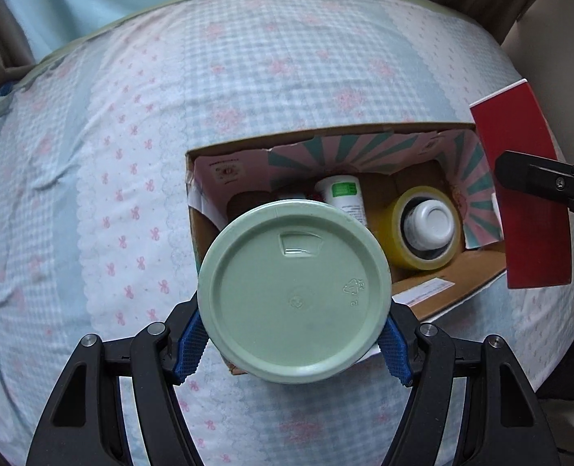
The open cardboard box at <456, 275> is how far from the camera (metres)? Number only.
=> 0.210
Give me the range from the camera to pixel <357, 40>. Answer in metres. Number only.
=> 0.321
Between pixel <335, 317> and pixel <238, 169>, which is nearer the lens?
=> pixel <335, 317>
